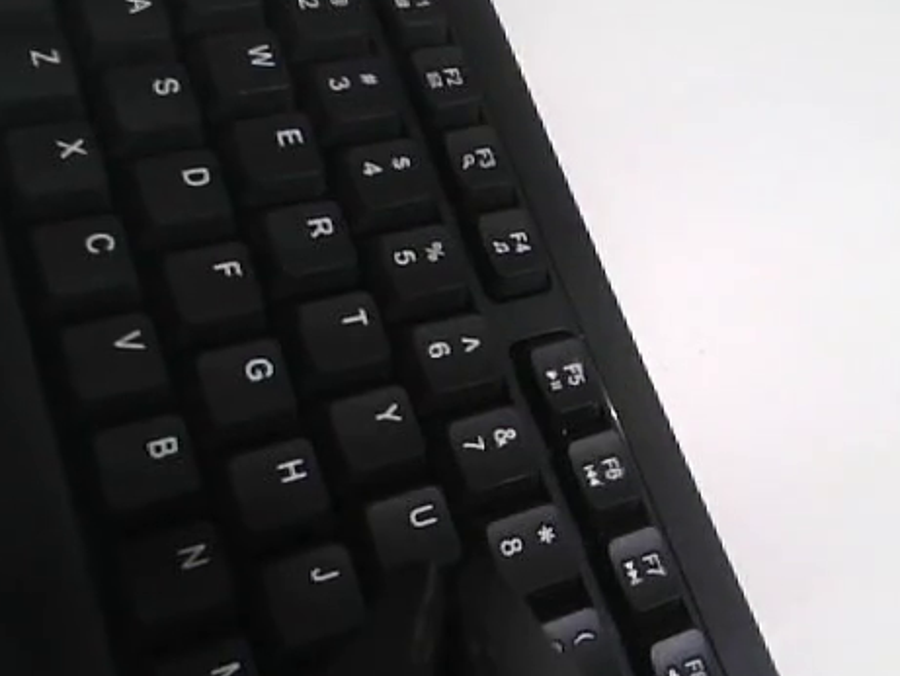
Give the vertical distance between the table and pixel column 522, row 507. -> about 0.9 inches
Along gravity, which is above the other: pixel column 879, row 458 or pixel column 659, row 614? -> pixel column 659, row 614
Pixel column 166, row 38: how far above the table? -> about 0.9 inches
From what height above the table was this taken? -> about 7.1 inches
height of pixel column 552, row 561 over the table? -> about 1.0 inches
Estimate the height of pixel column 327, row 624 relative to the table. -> about 0.9 inches
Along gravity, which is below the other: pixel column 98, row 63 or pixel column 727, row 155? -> pixel column 727, row 155
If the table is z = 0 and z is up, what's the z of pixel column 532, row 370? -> about 1.0 inches
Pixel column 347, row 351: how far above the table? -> about 0.9 inches
